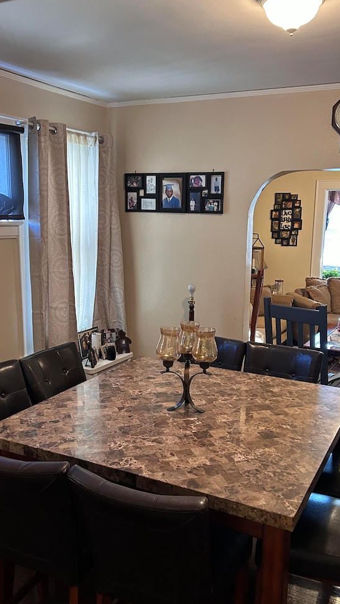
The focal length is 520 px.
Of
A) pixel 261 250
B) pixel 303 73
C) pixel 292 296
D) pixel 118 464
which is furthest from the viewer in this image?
pixel 261 250

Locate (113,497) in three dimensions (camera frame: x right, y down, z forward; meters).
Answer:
(-0.16, 0.55, 1.46)

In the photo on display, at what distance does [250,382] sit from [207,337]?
0.63 metres

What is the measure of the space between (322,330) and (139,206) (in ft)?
6.38

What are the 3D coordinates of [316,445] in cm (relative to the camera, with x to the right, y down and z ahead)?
(56, 54, 196)

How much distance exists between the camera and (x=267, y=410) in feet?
7.68

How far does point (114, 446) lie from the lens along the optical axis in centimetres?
193

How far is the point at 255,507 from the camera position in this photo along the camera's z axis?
1532mm

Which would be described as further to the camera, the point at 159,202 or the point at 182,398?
the point at 159,202

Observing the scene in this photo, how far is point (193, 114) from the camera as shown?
168 inches

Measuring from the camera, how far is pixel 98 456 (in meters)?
1.85

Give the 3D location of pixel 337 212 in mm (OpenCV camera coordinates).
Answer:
(2727, -1459, 8525)

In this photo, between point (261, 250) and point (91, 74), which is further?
point (261, 250)

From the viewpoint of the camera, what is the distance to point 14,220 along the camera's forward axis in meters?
3.70

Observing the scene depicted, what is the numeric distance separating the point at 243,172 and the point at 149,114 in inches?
39.2

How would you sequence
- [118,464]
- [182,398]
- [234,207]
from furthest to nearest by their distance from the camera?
1. [234,207]
2. [182,398]
3. [118,464]

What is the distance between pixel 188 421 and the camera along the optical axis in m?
2.20

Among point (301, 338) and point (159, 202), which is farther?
point (159, 202)

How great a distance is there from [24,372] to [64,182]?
1718mm

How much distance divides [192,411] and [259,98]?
2696 mm

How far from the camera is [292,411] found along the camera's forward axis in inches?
91.5

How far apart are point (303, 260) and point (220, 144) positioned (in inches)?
162

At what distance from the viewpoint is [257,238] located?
24.9 feet
